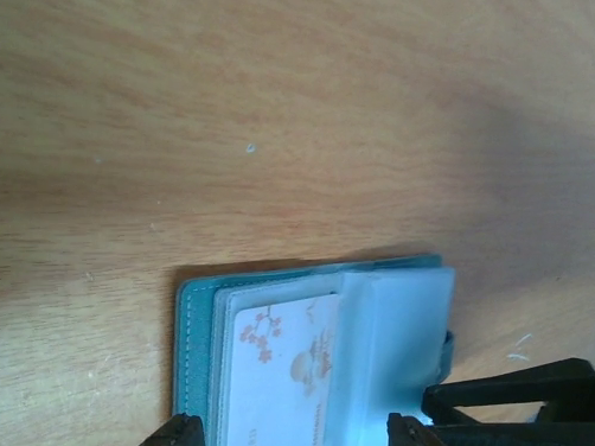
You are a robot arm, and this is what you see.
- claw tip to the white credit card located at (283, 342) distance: 79 millimetres
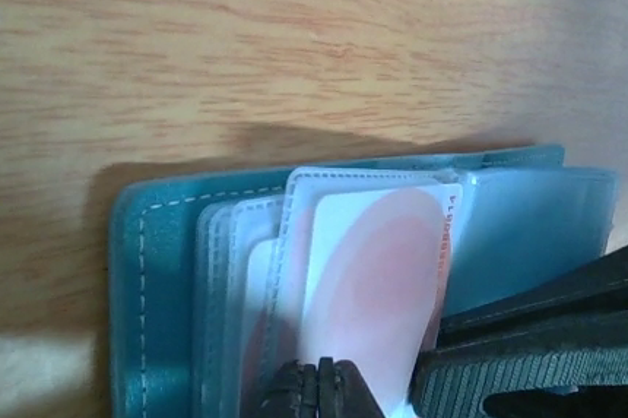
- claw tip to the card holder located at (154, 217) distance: 41 millimetres
